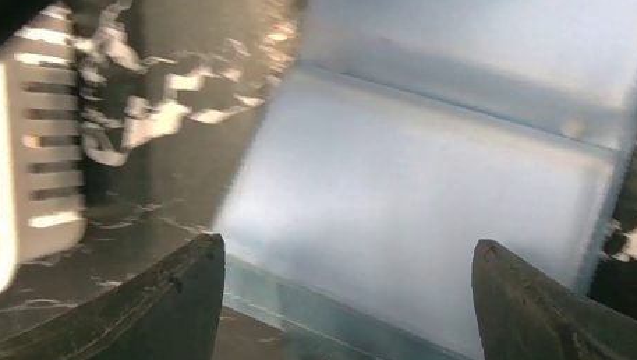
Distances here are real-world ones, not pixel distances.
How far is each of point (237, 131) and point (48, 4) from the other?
10.9 cm

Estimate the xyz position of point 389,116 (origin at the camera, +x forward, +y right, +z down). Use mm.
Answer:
(176, 21, -19)

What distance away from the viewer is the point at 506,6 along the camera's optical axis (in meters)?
0.155

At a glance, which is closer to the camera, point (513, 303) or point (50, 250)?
point (513, 303)

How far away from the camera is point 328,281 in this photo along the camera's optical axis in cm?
18.4

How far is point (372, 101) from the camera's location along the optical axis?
0.179 meters

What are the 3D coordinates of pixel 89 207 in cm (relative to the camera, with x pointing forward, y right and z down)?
(24.5, -9.1, 1.1)

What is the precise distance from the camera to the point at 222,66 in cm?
21.2

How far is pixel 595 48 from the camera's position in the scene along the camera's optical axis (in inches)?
5.73

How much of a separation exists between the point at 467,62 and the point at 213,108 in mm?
95

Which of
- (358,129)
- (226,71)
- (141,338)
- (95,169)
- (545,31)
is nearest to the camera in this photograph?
(141,338)

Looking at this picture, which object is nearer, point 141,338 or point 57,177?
point 141,338

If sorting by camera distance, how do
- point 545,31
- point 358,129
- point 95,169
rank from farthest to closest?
point 95,169 > point 358,129 > point 545,31

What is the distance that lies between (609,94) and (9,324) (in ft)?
0.852

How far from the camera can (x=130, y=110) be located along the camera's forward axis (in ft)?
0.764

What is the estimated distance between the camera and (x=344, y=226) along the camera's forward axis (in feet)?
0.594

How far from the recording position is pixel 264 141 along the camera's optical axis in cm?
19.3

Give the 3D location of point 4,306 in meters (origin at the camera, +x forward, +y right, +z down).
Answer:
(0.273, -0.138, 0.056)

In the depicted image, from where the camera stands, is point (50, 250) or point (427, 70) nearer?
point (427, 70)

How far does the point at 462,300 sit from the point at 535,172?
0.133 ft

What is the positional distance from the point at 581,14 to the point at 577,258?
2.45 inches

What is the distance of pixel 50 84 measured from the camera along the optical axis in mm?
229

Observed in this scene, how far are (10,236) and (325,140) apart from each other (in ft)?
0.365
